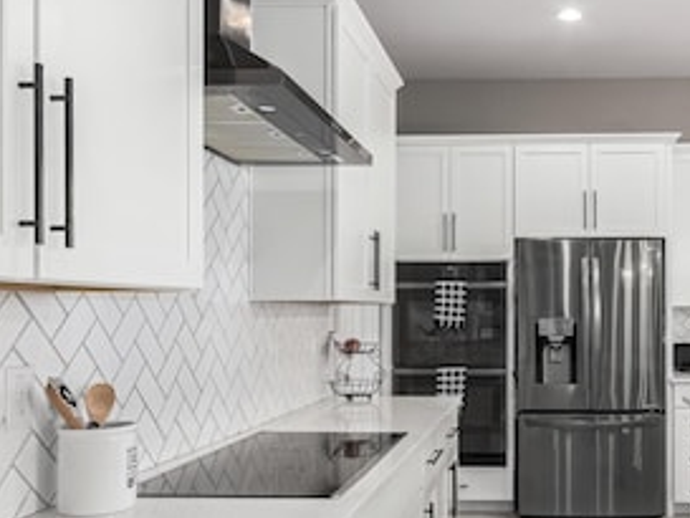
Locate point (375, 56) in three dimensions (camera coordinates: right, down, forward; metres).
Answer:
(0.14, -0.82, 3.49)

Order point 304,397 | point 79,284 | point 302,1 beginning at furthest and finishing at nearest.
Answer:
point 304,397 > point 302,1 > point 79,284

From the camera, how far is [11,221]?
1.17 meters

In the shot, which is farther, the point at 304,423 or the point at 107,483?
the point at 304,423

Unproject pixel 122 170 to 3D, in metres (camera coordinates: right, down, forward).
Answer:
(-0.35, -0.14, 1.47)

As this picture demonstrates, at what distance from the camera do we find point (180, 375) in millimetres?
2391

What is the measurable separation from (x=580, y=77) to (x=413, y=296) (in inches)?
80.7

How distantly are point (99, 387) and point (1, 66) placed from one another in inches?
33.3

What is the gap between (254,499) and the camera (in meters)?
1.74

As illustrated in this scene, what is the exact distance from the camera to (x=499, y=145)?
17.4 ft

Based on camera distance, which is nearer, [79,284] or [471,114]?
[79,284]

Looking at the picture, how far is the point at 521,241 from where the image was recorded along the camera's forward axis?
505 centimetres

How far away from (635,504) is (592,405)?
66 centimetres

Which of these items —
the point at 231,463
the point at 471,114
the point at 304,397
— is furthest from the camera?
the point at 471,114

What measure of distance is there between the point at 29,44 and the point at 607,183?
14.5ft

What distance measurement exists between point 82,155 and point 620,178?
435 cm

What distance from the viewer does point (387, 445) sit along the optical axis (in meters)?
2.42

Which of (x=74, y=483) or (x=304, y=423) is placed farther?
(x=304, y=423)

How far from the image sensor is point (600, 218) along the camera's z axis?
513 cm

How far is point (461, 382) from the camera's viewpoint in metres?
5.08

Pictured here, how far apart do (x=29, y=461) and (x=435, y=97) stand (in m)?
4.81

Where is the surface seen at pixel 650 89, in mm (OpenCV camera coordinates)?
(2188, -1223, 5689)

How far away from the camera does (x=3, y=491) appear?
64.0 inches
